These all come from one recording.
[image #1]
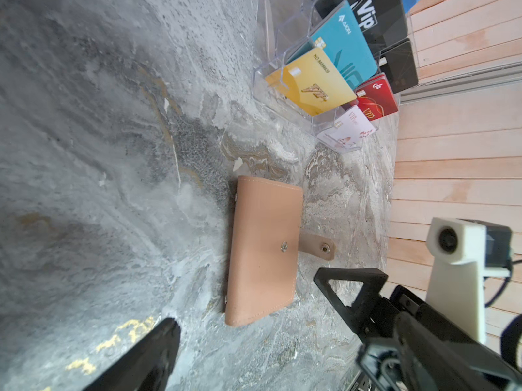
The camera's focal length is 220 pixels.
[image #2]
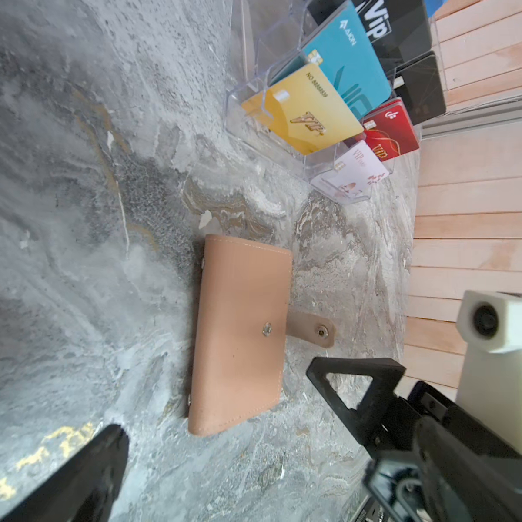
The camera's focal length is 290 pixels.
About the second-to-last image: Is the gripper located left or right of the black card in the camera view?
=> left
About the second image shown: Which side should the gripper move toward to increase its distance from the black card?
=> left
